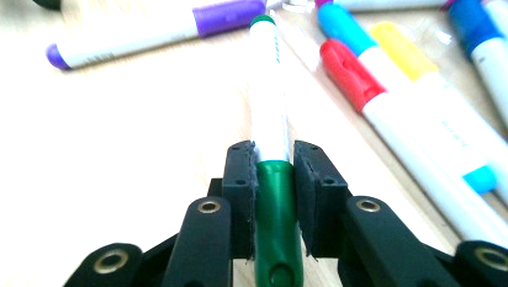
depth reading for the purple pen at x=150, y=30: 6 inches.
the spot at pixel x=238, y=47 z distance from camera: 7 inches.
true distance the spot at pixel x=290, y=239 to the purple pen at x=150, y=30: 6 inches.
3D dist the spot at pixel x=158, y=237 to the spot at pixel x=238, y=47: 5 inches.
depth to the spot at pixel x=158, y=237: 5 inches.
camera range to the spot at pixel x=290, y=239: 3 inches.
